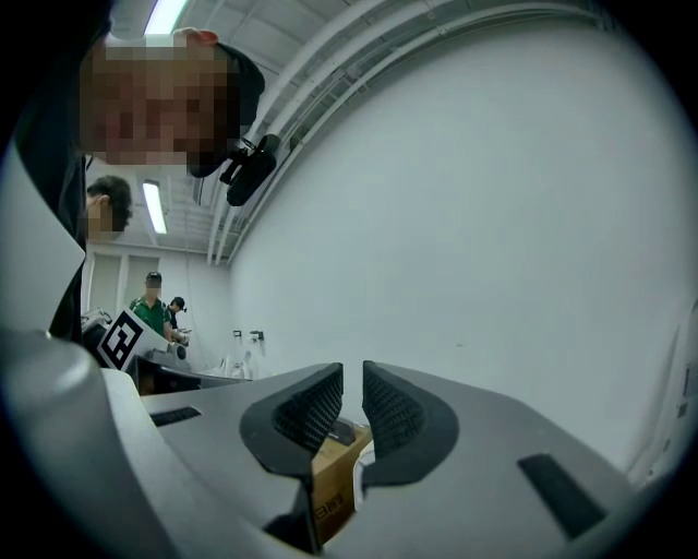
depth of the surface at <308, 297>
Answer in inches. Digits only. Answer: 40.2
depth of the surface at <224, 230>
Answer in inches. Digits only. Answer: 89.1
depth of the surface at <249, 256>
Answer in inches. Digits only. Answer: 85.8
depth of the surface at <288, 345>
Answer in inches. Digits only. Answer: 47.2
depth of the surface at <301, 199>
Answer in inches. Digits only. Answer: 46.6
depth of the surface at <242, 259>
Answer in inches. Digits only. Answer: 98.0
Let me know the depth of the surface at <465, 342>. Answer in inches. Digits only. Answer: 16.9
